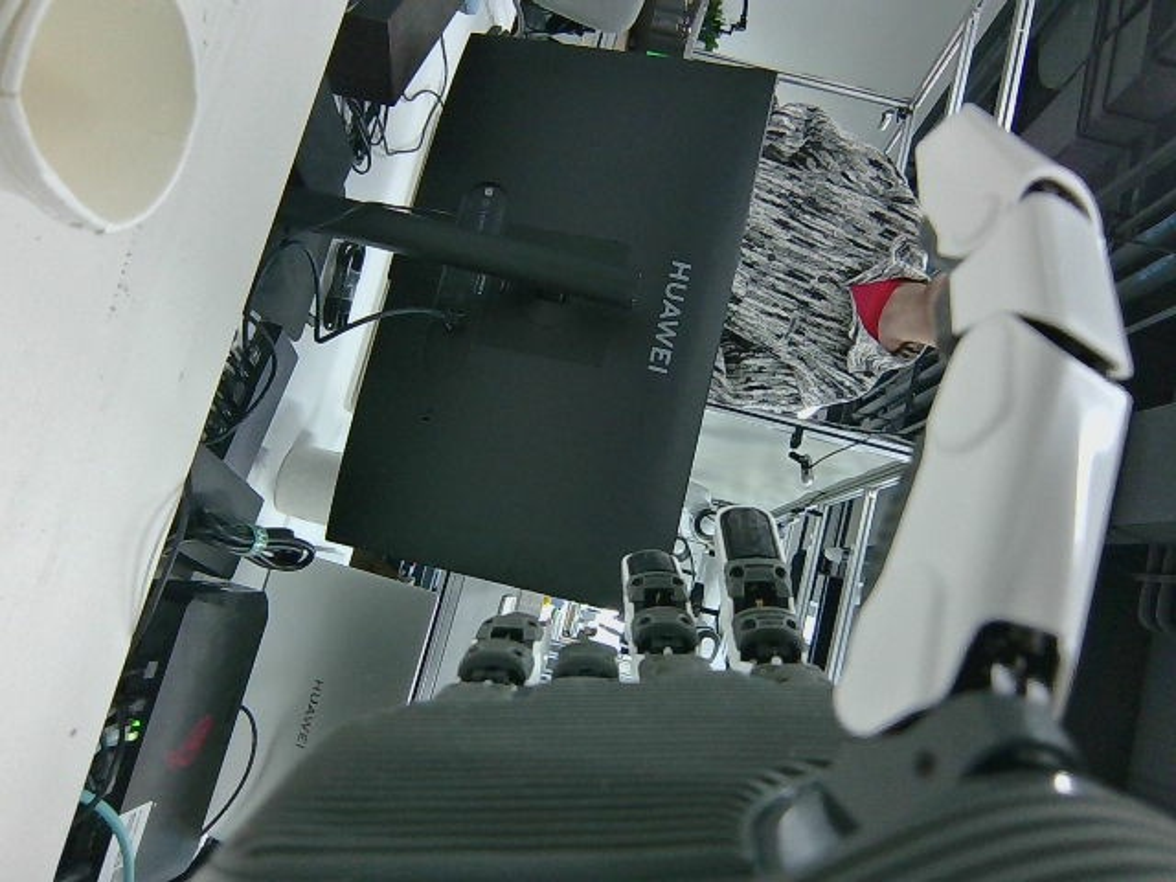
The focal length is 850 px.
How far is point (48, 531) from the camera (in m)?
0.455
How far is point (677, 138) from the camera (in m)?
0.807
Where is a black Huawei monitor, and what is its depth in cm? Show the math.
Pixel: (520, 451)
Edges: (490, 580), (609, 51)
Size in pixels = √((609 − 490)² + (580 − 51)²) = 542 px
Actual size ≈ 52.6 cm
Depth = focal length × actual size ÷ size in pixels = 850 × 52.6 ÷ 542 = 82.5 cm
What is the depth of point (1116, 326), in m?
0.098
